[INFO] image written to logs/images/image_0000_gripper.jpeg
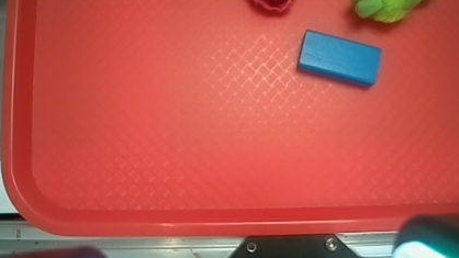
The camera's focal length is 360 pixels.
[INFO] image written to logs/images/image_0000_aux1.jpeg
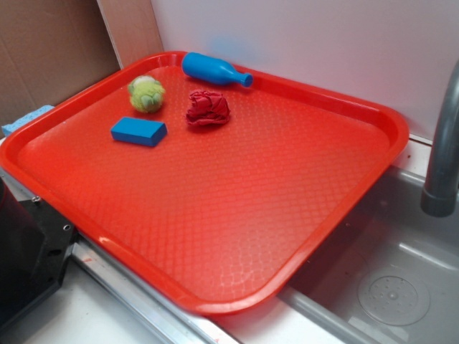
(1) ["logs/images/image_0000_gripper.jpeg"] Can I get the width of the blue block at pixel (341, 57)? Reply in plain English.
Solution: It measures about 3.3 cm.
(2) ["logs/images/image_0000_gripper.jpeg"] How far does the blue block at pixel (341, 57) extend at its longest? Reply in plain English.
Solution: 6.3 cm, roughly.
